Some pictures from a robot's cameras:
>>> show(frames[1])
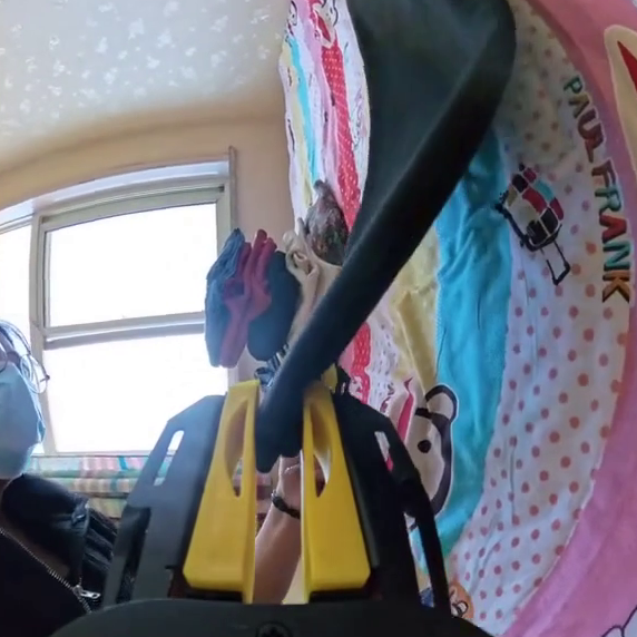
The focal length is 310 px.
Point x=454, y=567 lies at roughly 20.0cm from the camera.
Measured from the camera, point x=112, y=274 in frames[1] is 144.8cm away.
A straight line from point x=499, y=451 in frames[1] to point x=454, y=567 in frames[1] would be 11.1cm long.
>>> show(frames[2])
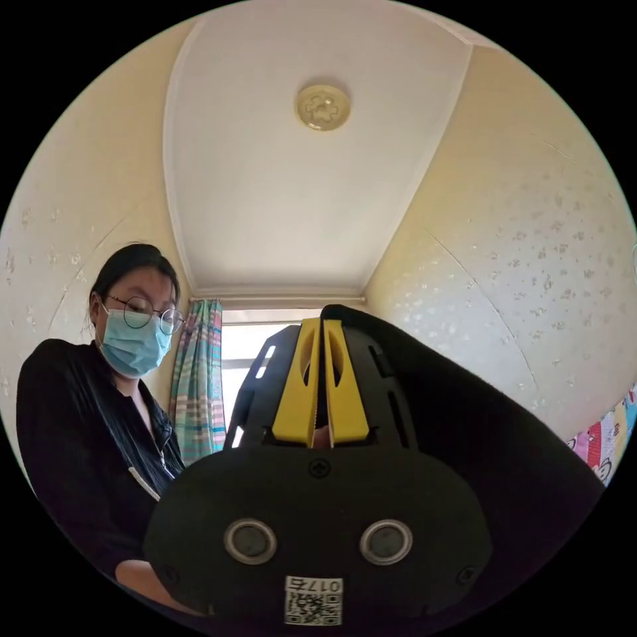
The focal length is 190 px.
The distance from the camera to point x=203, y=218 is 126.0cm.
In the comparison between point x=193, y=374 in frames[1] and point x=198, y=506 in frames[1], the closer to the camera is point x=198, y=506 in frames[1].
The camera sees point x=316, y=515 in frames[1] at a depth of 6.3cm.
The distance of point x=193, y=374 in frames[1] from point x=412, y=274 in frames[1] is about 137.6cm.
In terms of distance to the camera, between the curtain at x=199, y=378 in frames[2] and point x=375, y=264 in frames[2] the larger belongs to point x=375, y=264 in frames[2].
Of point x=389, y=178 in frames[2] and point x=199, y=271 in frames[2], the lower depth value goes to point x=389, y=178 in frames[2].
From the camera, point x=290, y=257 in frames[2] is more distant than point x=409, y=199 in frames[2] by 49.9cm.
